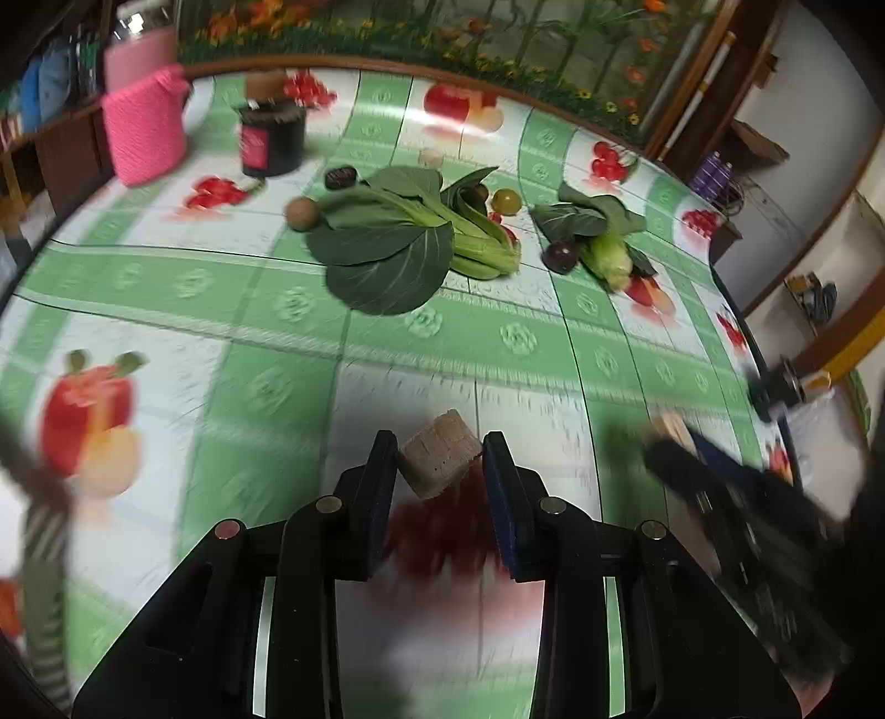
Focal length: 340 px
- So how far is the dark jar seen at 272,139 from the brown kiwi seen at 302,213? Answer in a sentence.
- The dark jar seen at 272,139 and the brown kiwi seen at 302,213 sit about 9.0 cm from each other.
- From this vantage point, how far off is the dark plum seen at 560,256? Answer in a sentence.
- Relative to the camera, the dark plum seen at 560,256 sits at a depth of 23.7 cm.
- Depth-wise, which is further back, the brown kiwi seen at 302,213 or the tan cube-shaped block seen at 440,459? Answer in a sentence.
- In terms of distance to the camera, between the brown kiwi seen at 302,213 and the tan cube-shaped block seen at 440,459 the larger belongs to the brown kiwi.
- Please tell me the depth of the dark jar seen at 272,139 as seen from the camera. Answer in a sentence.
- The z-distance from the camera to the dark jar seen at 272,139 is 19.8 cm.
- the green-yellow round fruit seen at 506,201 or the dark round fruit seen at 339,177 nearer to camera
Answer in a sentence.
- For the green-yellow round fruit seen at 506,201 versus the dark round fruit seen at 339,177, closer to the camera is the dark round fruit.
